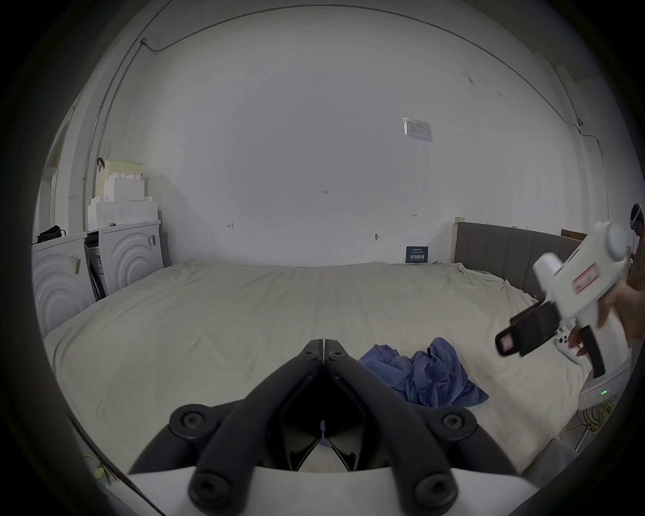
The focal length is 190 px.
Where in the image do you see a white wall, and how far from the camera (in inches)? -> (313, 123), 41 in
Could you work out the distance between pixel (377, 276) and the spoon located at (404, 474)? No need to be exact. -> I'd need a view that shows the spoon, and this one doesn't.
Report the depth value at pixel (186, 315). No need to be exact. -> Approximately 20 in.
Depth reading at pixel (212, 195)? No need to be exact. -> Close to 45 in.
